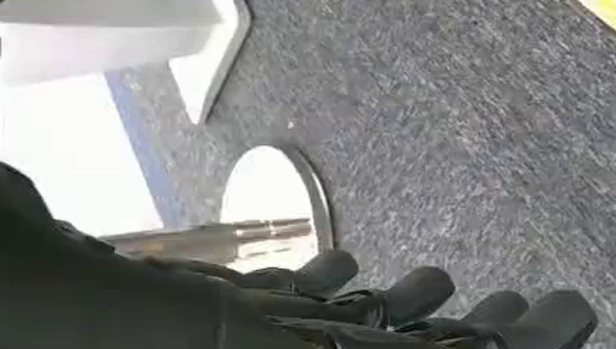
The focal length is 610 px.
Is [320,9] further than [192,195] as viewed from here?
No

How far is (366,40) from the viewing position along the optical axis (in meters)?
0.857

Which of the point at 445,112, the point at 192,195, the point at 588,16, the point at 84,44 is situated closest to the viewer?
the point at 588,16

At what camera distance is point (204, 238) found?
38.07 inches

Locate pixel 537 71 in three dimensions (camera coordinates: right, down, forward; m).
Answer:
(0.250, -0.112, 0.634)

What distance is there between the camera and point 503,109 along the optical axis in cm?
67.5

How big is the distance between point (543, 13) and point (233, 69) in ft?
2.166

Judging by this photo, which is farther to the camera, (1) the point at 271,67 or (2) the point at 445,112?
(1) the point at 271,67

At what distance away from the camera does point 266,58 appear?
1067 millimetres

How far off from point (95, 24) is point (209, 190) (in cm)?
39.6

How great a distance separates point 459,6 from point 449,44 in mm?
47

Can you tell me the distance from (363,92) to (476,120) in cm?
20.8

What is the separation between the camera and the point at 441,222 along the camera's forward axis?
77.0cm

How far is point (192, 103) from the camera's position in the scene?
1.259 m

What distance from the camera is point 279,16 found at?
1.025 meters

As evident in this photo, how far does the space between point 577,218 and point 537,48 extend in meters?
0.188

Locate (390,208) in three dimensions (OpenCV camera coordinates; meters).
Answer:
(0.117, 0.047, 0.845)

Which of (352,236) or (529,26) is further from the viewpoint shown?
(352,236)

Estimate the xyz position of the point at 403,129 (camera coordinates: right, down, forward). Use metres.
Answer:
(0.130, -0.061, 0.813)

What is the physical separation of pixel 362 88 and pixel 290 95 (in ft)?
0.590

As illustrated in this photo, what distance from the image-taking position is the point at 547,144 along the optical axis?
632 mm

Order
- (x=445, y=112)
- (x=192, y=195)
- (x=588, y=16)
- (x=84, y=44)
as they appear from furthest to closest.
1. (x=192, y=195)
2. (x=84, y=44)
3. (x=445, y=112)
4. (x=588, y=16)

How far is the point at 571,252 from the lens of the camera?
0.620 meters
